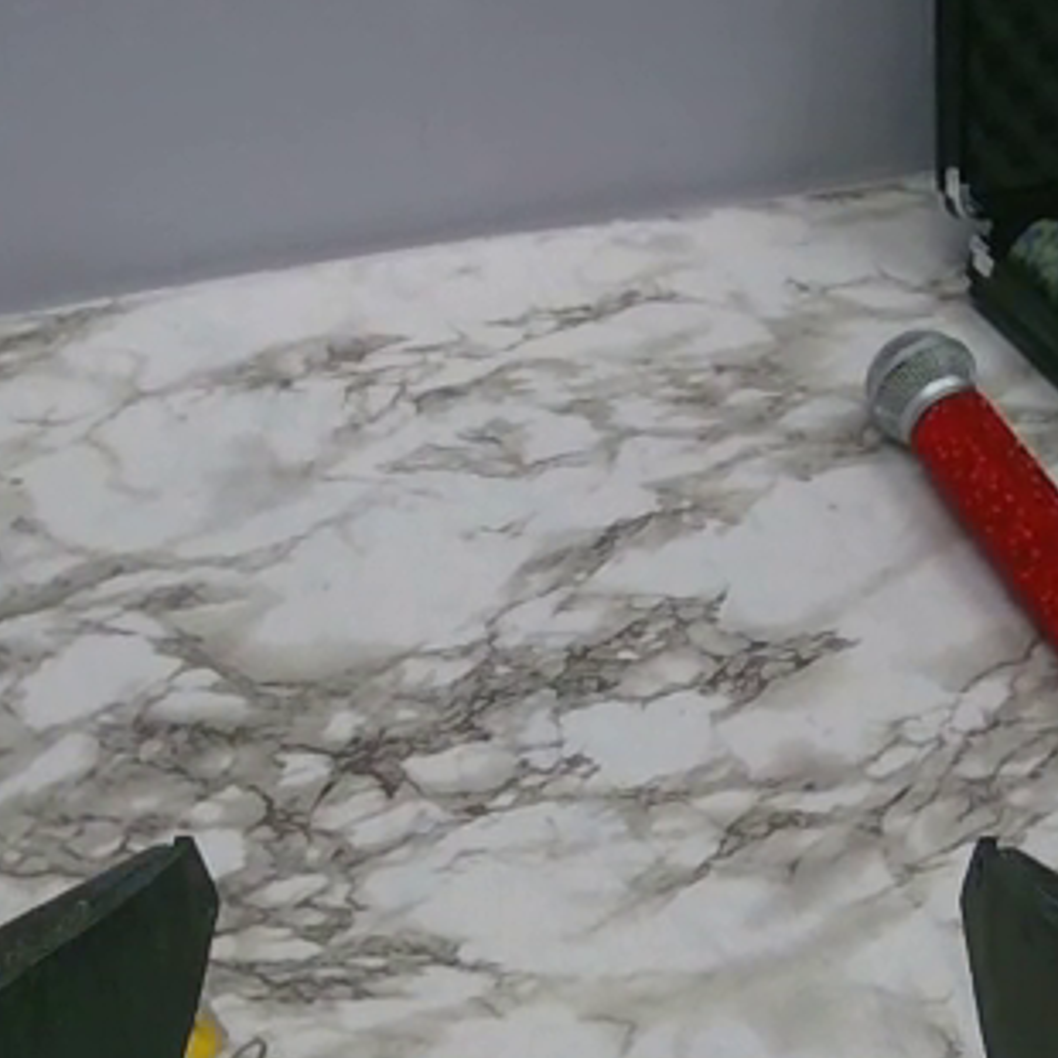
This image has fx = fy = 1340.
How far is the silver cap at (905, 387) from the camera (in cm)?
57.3
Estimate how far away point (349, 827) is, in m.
0.464
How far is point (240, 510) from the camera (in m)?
0.566
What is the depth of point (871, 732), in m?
0.507
